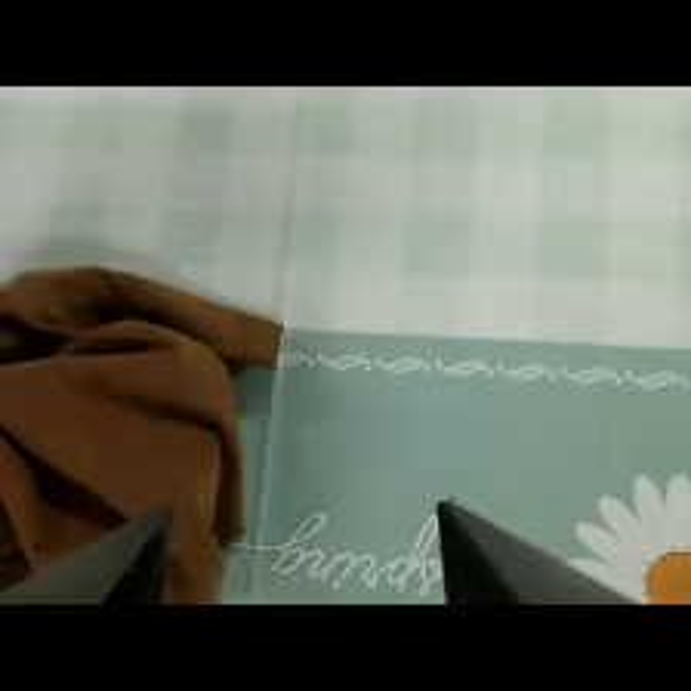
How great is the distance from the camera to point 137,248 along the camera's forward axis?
0.472m

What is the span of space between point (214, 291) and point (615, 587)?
291 millimetres

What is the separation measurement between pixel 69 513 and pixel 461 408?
0.762 feet

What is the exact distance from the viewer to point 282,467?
424mm

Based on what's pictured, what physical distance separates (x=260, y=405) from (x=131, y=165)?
19.6 centimetres

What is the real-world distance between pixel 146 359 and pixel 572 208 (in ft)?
0.887

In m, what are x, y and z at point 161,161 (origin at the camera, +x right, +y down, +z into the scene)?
(-0.094, -0.152, 0.484)

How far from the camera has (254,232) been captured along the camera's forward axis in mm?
461

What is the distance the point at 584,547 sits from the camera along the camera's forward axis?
0.387 meters

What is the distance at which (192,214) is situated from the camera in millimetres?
471

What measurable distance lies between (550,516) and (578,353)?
9.5cm

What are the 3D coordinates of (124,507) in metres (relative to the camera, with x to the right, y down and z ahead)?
(-0.095, 0.067, 0.383)

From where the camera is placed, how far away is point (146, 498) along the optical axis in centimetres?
38.5

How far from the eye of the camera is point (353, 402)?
0.425m

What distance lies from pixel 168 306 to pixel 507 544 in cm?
31.0

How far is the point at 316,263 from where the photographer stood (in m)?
0.448

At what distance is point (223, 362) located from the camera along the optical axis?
43.0 centimetres

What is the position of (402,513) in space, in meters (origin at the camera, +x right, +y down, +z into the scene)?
(0.059, 0.075, 0.408)
